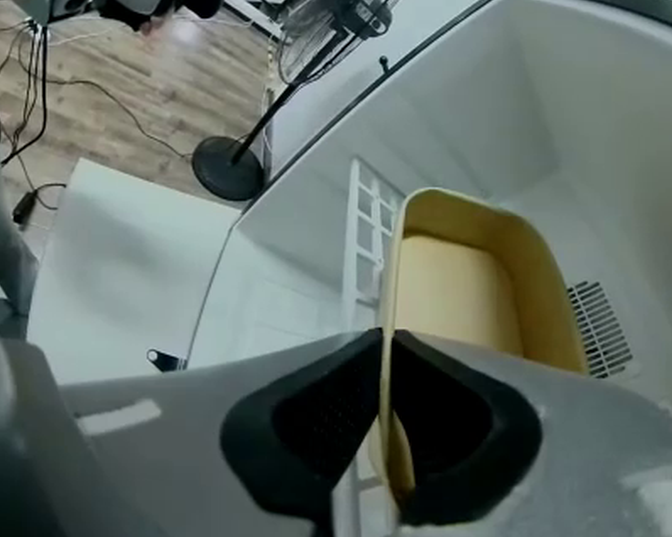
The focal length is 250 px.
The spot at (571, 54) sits 69 millimeters from the camera.
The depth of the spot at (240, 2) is 1785 millimeters.
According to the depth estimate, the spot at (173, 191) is 361 millimeters from the camera.
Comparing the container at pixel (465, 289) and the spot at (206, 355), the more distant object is the spot at (206, 355).
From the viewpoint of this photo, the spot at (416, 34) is 706 millimeters away.
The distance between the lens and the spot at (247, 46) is 1770 millimeters.
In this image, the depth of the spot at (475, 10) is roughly 107 millimeters.
